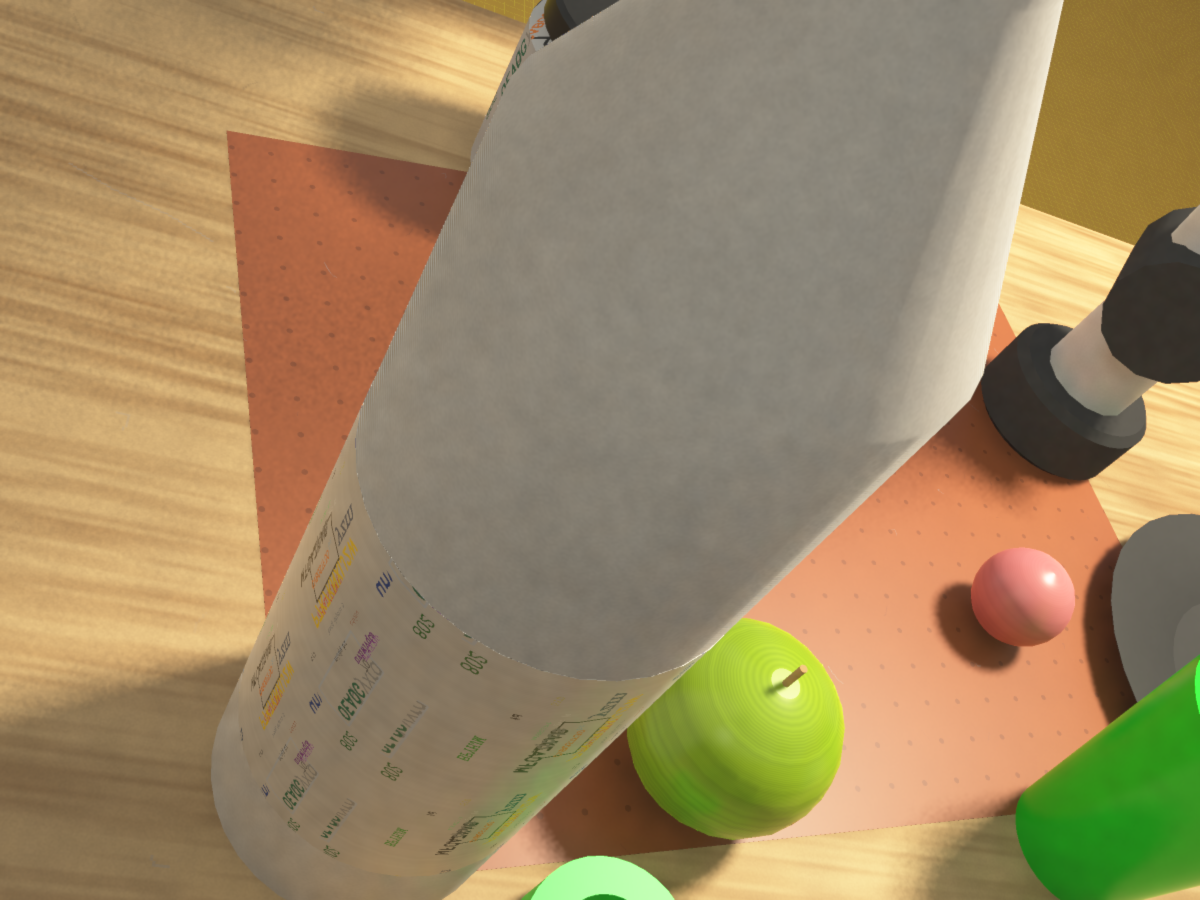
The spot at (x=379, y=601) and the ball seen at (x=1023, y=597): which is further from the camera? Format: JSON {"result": "ball seen at (x=1023, y=597)"}
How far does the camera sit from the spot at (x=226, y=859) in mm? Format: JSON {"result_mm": 331}
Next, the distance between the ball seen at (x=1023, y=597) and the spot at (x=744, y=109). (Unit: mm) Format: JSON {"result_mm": 369}
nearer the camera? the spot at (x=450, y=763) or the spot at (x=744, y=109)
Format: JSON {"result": "spot at (x=744, y=109)"}
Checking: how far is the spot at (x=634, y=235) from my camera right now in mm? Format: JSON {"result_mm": 162}
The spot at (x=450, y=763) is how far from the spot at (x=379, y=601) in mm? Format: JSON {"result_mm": 45}
